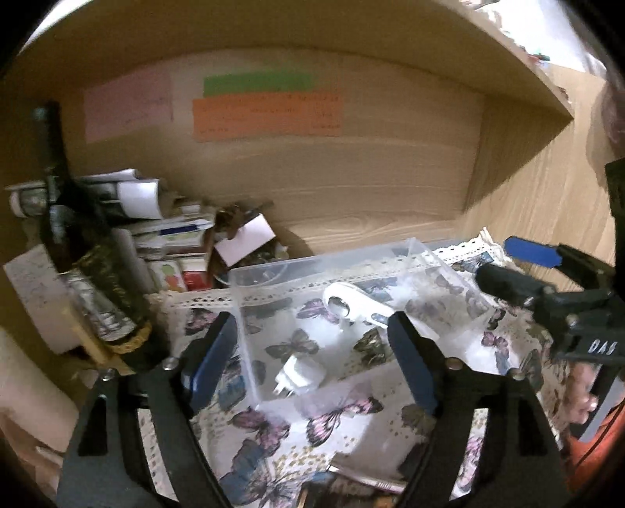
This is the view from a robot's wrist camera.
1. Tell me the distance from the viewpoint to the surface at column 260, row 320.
28.5 cm
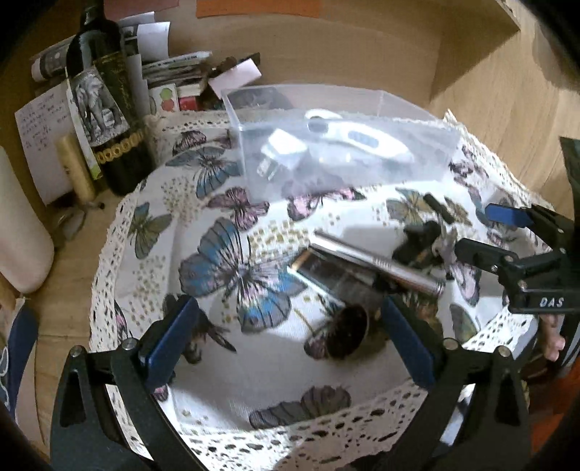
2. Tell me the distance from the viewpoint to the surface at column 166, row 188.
19.7 cm
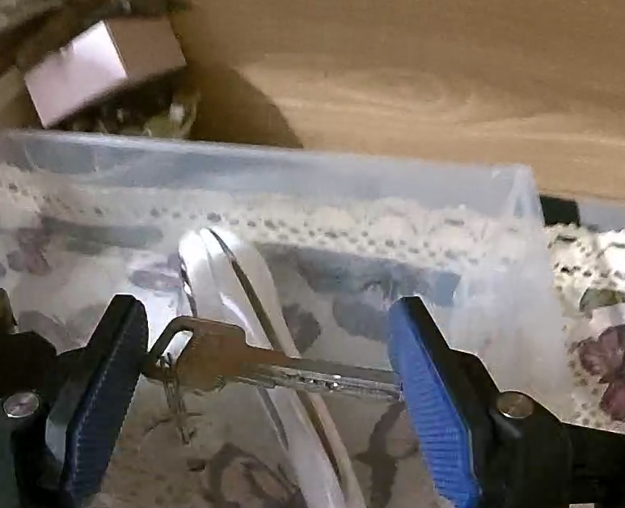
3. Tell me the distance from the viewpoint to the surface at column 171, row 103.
27.2 cm
